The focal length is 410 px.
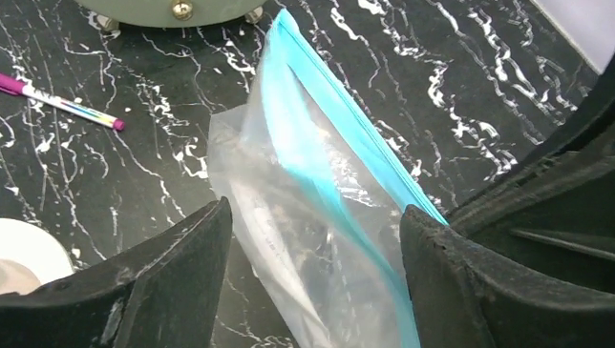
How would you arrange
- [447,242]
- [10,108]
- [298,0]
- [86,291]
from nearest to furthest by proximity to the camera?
[86,291] → [447,242] → [10,108] → [298,0]

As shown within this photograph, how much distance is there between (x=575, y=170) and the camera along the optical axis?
5.22 inches

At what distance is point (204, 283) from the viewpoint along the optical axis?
0.12 m

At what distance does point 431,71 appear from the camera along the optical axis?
50.5 centimetres

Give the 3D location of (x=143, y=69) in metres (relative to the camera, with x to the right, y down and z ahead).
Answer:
(-0.174, -0.112, 0.439)

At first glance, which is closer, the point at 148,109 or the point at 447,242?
the point at 447,242

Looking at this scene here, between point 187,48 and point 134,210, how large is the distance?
0.618ft

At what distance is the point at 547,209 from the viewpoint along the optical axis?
14.1 cm

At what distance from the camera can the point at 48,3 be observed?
1.464 ft

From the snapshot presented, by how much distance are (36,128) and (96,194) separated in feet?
0.30

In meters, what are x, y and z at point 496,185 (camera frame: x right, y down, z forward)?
(0.074, 0.004, 0.159)

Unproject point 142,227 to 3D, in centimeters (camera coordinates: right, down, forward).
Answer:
(-15.2, 4.9, 38.6)

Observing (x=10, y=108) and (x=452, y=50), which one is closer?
(x=10, y=108)

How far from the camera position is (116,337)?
71 mm

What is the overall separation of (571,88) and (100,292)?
2.044ft

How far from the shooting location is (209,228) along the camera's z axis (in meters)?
0.12

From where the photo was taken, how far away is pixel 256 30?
0.48 m

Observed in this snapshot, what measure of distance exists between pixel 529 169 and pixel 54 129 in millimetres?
414

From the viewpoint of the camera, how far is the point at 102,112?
415 millimetres

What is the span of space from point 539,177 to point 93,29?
0.46 m

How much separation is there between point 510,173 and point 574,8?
22.61 inches

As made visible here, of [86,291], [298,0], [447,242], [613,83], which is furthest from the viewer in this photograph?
[298,0]

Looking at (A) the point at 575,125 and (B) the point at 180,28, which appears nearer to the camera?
(A) the point at 575,125
